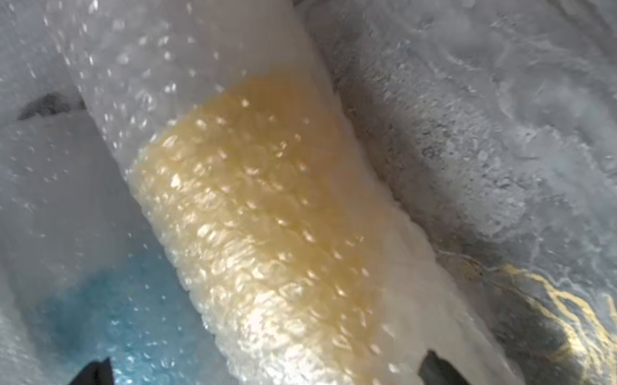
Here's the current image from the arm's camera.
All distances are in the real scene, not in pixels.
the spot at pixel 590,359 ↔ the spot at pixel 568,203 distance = 5.8 centimetres.
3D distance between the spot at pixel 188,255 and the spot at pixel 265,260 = 3.3 centimetres.
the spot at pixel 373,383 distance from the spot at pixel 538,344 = 8.4 centimetres.
